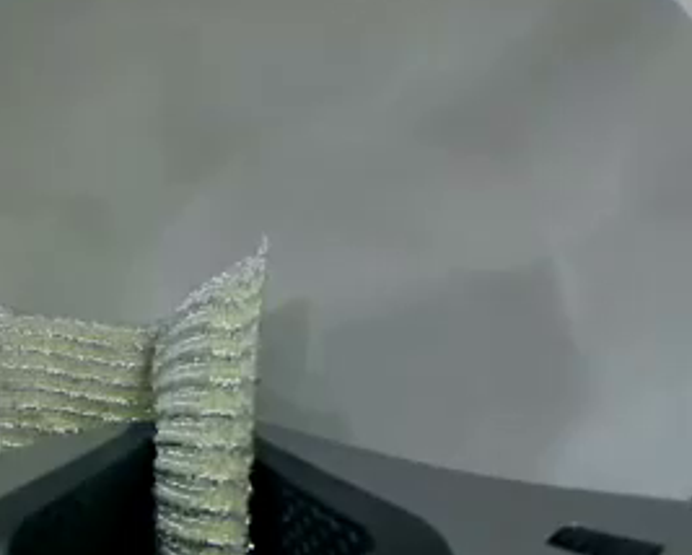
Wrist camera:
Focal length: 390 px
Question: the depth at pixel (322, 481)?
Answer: 7.8 cm, roughly.

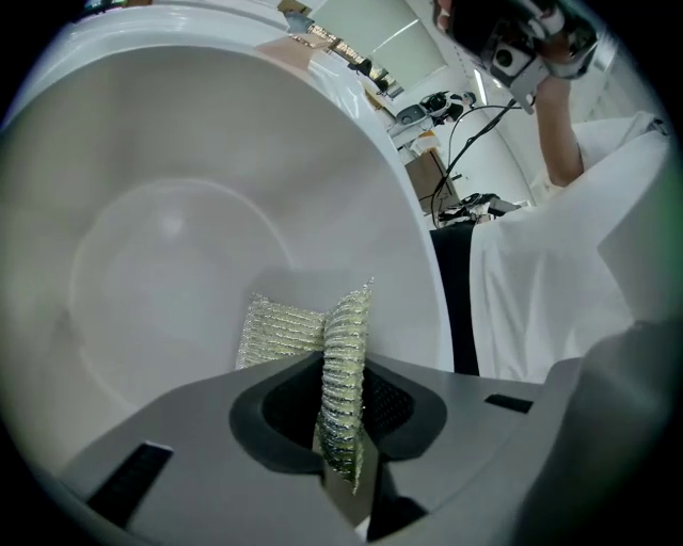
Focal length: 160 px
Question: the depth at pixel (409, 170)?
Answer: 218.9 cm, roughly.

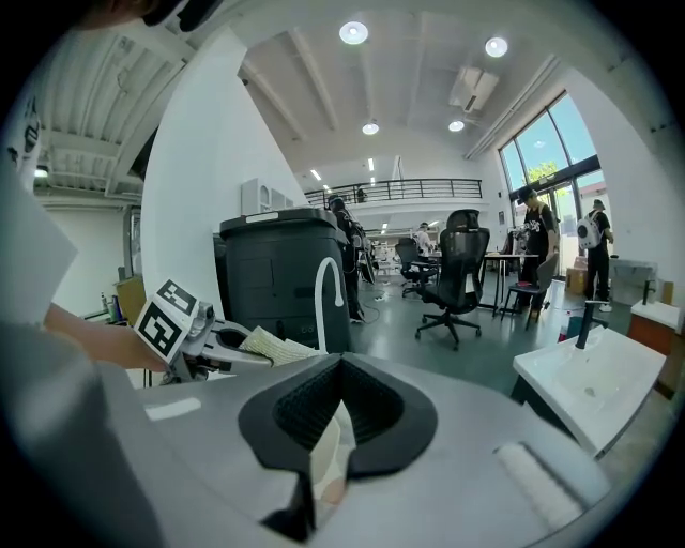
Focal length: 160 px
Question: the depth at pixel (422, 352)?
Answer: 122.8 cm, roughly.

